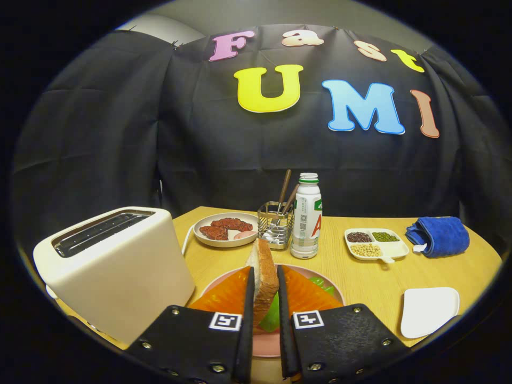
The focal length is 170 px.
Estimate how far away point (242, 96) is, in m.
0.64
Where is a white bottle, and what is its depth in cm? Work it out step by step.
Pixel: (306, 216)
Edges: (293, 214), (321, 217)
Size in pixels = √((321 − 293)² + (217 − 214)²) = 28 px
Actual size ≈ 5.5 cm
Distance from the camera = focal length × actual size ÷ size in pixels = 170 × 5.5 ÷ 28 = 33.4 cm
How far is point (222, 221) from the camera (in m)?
0.50
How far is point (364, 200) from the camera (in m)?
0.63
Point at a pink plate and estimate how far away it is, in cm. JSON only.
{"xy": [330, 288], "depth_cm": 19.5}
